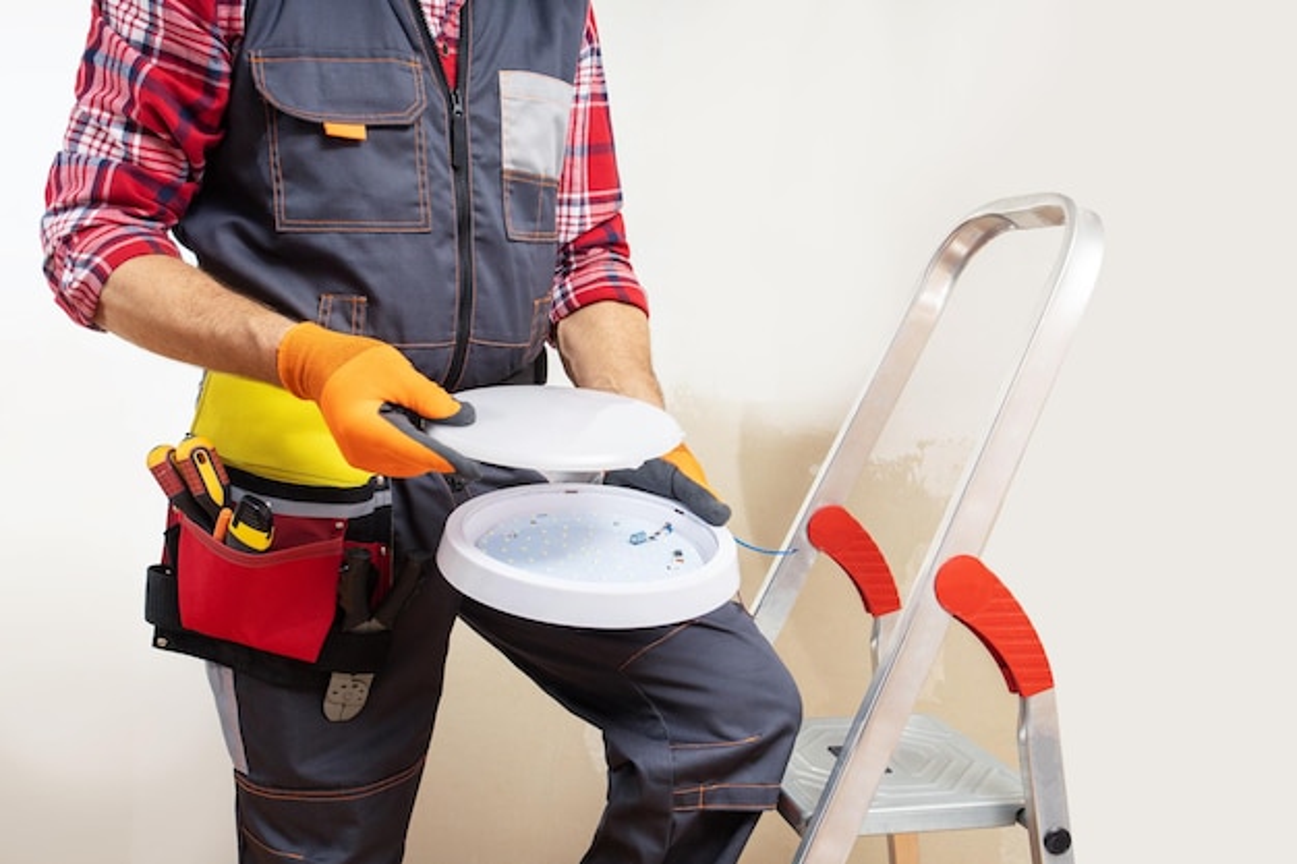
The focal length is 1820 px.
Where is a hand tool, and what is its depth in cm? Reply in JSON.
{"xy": [175, 485], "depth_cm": 165.8}
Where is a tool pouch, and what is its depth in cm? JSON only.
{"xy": [282, 587], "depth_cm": 167.6}
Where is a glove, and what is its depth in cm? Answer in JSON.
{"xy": [371, 400], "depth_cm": 148.1}
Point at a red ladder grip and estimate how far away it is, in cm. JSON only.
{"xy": [995, 622], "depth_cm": 168.9}
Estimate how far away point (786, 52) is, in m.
2.448
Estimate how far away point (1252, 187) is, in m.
2.043
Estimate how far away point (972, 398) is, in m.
2.326
